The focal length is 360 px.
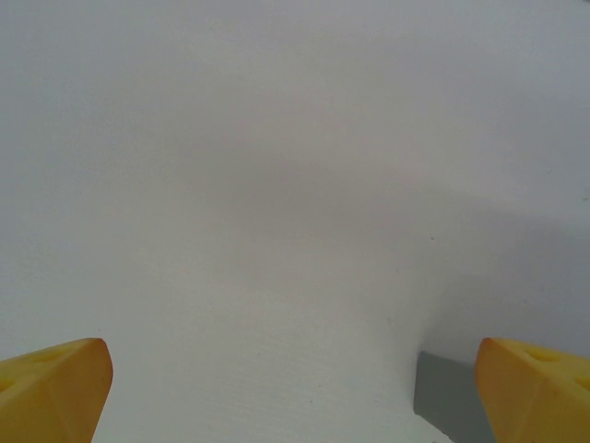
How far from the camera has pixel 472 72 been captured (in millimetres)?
325

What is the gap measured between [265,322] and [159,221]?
3.95 inches

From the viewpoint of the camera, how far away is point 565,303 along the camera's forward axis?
27.8cm

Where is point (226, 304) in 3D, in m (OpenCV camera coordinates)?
(-0.043, 0.055, 0.240)

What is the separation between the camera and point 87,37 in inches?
10.88

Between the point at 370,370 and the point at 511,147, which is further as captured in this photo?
the point at 511,147

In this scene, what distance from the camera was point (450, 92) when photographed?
0.315m

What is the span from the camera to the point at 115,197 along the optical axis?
0.813 ft

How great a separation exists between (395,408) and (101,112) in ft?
0.958

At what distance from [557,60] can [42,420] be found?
0.454m

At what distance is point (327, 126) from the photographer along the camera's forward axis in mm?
287

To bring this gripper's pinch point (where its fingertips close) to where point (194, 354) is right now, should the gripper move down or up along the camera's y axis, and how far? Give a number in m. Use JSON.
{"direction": "down", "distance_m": 0.050}

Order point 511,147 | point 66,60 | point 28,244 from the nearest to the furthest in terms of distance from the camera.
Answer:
point 28,244 < point 66,60 < point 511,147

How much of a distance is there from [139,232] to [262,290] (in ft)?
0.301

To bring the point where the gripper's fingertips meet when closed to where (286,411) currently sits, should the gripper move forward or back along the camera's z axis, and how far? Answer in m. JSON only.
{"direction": "forward", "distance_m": 0.135}

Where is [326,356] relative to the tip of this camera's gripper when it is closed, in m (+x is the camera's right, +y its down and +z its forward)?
(0.022, 0.056, 0.148)

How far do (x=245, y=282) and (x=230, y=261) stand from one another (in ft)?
0.058

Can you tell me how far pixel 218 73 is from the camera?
0.937 ft

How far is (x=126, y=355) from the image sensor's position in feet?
0.730

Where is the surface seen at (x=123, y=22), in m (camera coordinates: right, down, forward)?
(-0.134, -0.158, 0.284)

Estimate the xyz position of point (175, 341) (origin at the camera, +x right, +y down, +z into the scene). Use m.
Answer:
(-0.074, 0.076, 0.229)

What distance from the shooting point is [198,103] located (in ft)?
0.905

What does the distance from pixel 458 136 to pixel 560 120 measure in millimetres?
108

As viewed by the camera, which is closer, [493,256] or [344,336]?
[344,336]

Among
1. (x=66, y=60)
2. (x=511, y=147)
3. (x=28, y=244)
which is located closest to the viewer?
(x=28, y=244)

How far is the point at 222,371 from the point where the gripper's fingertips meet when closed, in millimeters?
155

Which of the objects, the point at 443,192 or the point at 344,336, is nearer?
the point at 344,336
